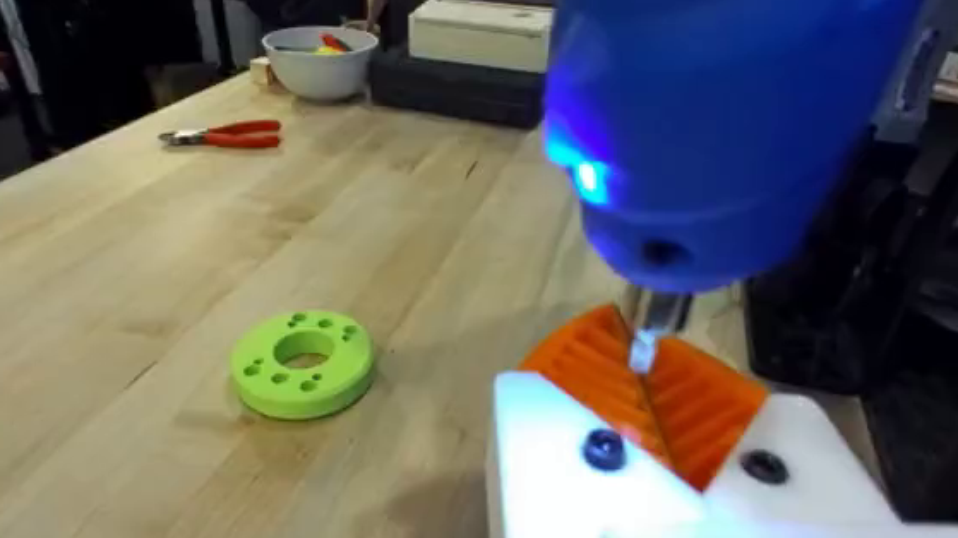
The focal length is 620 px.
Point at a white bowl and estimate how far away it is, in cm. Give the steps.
Pixel: (323, 77)
Edge pixels: (271, 63), (367, 63)
Span in the image = 367 - 271 = 96 px
True span ~ 12.2 cm
Depth = focal length * true span / span in the image = 620 * 12.2 / 96 = 78.8 cm
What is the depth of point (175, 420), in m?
0.370
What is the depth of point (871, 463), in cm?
37.1
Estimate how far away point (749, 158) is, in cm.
7.7
